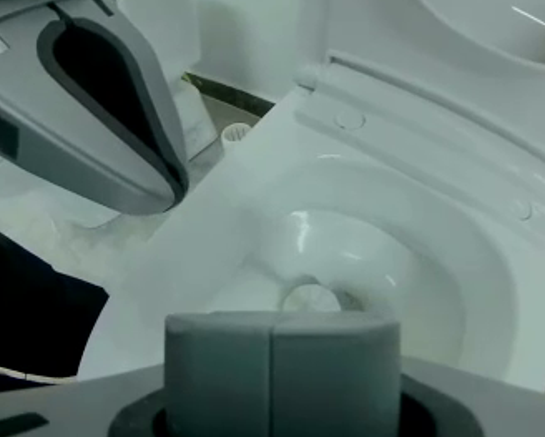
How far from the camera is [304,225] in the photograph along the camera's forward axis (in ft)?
1.15

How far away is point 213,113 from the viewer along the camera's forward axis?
3.212 ft

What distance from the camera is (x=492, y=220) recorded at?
0.19 meters

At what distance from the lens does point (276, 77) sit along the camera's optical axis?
0.77 meters

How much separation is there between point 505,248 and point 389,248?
0.545ft

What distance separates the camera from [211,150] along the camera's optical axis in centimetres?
89.4

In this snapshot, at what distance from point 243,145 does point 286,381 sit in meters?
0.24

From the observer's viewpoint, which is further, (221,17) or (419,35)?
(221,17)

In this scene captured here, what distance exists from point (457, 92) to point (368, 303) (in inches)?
13.18

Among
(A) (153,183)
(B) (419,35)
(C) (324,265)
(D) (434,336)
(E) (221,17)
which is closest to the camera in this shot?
(A) (153,183)

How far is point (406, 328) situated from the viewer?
30.8cm

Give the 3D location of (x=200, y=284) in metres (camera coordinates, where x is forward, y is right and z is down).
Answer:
(0.209, -0.063, 0.057)

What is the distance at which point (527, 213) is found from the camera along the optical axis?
17.3 cm

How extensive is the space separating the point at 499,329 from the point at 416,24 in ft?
0.95

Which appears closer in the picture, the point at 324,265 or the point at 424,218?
the point at 424,218

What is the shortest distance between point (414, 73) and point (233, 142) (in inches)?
24.83

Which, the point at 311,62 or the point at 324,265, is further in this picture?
the point at 324,265

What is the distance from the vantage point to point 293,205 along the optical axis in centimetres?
29.9

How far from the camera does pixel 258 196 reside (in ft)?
0.78

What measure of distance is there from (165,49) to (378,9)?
547 mm

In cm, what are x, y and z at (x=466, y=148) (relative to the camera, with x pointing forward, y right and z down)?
(20.4, 19.0, -7.1)

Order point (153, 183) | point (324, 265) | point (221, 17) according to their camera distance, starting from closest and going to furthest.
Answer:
point (153, 183) → point (324, 265) → point (221, 17)

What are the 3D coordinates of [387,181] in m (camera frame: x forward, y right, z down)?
(0.248, 0.122, -0.040)
